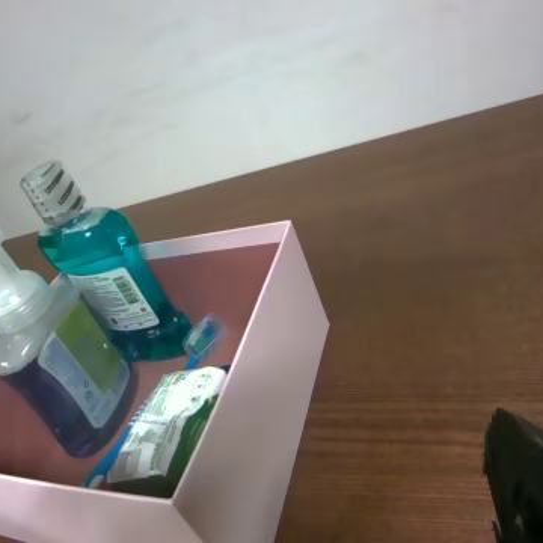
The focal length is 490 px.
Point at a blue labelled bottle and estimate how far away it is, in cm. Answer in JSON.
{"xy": [88, 236], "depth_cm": 33.2}
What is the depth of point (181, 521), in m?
0.18
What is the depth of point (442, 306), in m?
0.33
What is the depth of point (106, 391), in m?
0.35
